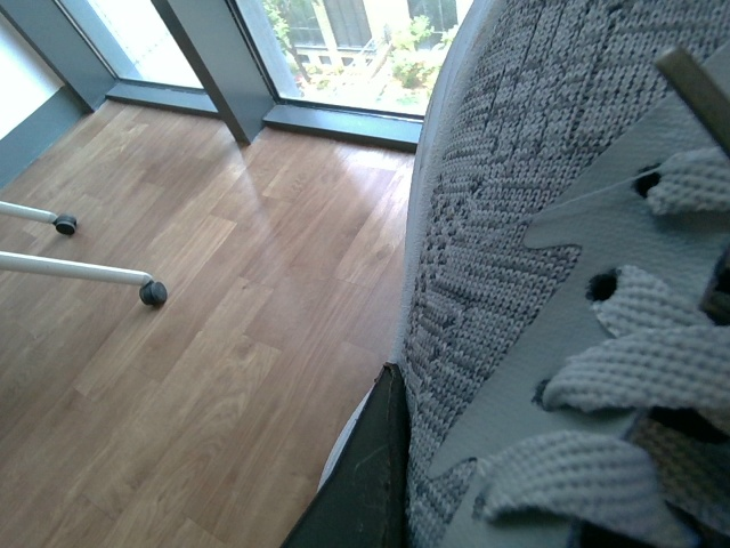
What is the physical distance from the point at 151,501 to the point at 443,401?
850 mm

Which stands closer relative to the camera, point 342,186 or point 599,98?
point 599,98

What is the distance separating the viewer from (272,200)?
1.12m

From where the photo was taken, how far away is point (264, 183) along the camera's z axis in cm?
117.4

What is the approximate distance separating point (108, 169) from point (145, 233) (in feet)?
1.34

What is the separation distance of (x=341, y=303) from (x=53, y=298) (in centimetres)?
77.0

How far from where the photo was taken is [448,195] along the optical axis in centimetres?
8.8

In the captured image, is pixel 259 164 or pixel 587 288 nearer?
pixel 587 288

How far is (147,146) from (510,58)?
159.1cm

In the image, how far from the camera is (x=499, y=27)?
0.294ft

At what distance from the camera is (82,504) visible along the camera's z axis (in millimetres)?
787

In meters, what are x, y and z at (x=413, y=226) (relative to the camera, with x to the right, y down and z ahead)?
(0.011, -0.012, 0.105)

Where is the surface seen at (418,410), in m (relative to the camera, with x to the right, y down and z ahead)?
(0.009, 0.021, 0.075)

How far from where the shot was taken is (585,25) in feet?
0.24

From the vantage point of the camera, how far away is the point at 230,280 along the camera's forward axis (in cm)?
99.7

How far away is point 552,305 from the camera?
0.07m

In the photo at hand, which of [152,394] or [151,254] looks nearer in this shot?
[152,394]

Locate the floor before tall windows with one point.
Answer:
(342, 47)
